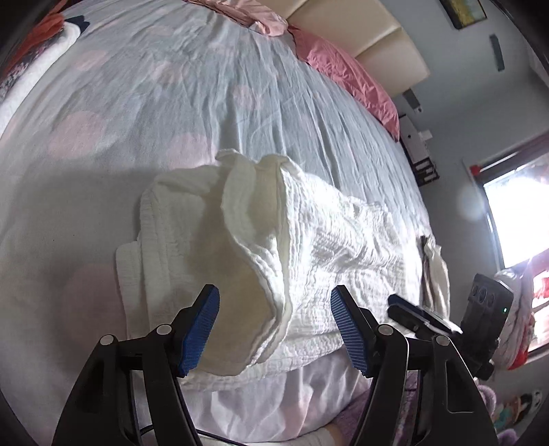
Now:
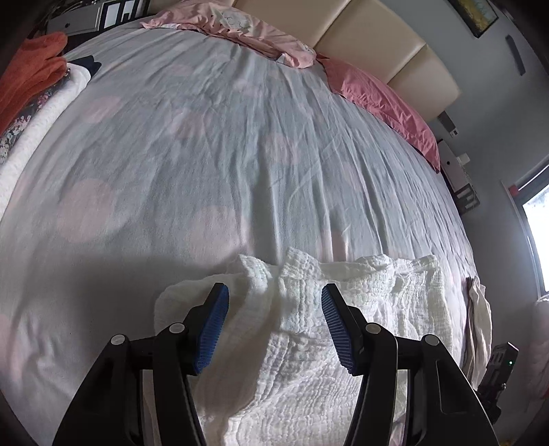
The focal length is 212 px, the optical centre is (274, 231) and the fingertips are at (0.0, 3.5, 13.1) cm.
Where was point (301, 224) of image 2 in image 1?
[261, 154]
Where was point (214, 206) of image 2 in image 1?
[189, 133]
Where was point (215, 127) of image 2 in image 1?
[191, 77]
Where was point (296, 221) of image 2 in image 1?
[257, 150]
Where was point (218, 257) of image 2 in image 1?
[191, 167]
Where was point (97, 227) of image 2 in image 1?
[88, 147]
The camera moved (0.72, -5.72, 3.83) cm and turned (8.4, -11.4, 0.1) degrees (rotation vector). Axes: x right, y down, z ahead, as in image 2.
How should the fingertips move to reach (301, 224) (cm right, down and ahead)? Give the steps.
Match in image 1: (261, 154)
Lens distortion: too large to triangulate
Estimated depth ≈ 25.3 cm
Right of the camera = (x - centre x) · depth / focal length = (301 - 274) · 25.3 / 212 = 3.2 cm
Down from the camera = (y - centre y) · depth / focal length = (224 - 231) · 25.3 / 212 = -0.8 cm
Offset = (right, down, depth) - fingertips = (3.2, -0.8, 25.3) - (0.0, 3.5, 13.1) = (3.2, -4.3, 12.2) cm
Between the fingers? no
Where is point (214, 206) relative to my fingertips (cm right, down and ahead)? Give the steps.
Match in image 1: (189, 133)
Lens distortion: too large to triangulate
Estimated depth ≈ 21.2 cm
Right of the camera ≈ -6.2 cm
Down from the camera ≈ -2.6 cm
Offset = (right, down, depth) - fingertips = (-6.2, -2.6, 21.2) - (0.0, 3.5, 13.1) = (-6.2, -6.1, 8.1) cm
Between the fingers? no
